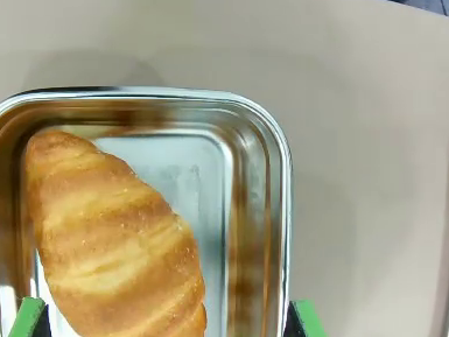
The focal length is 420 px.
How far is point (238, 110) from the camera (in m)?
0.165
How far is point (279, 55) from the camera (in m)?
0.214
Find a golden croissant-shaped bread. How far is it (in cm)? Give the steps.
Position in the image: (119, 254)
Edge pixels: (64, 314), (171, 207)
Span in the image = sqrt((171 - 64)**2 + (314 - 207)**2) = 151 px
Actual span ~ 6.6 cm
Distance from the camera = focal length * actual span / span in the image = 420 * 6.6 / 151 = 18.4 cm
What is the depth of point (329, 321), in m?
0.231
